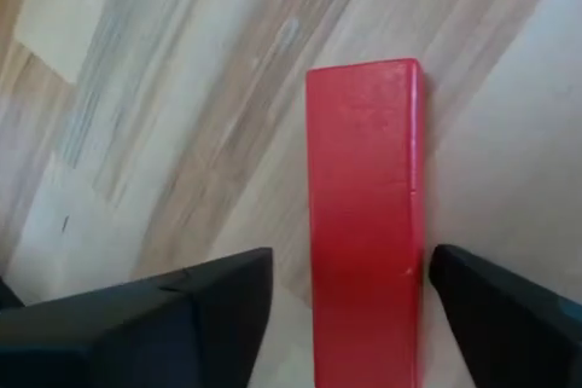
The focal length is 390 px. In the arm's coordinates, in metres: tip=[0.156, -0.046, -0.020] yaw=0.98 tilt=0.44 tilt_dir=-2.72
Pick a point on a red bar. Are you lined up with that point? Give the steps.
Red bar: at (366, 229)
Going straight down, the gripper lands at: (356, 265)
Gap right in the image ~ 0.007 m
Gap up in the image ~ 0.013 m
Image right, in the arm's axes = (cos(yaw), sin(yaw)) = (cos(0.98), sin(0.98)) = (0.557, 0.830)
Image up, in the arm's axes = (-sin(yaw), cos(yaw)) = (-0.830, 0.557)
Move = gap right * image right + gap up * image up = 0.007 * (0.557, 0.830) + 0.013 * (-0.830, 0.557) = (-0.007, 0.013) m
New position = tip + move = (0.156, -0.046) + (-0.007, 0.013) = (0.149, -0.033) m
Length of the move = sqrt((-0.007)**2 + 0.013**2) = 0.015 m
Lined up (within 0.02 m)? 0.015 < 0.02, so yes
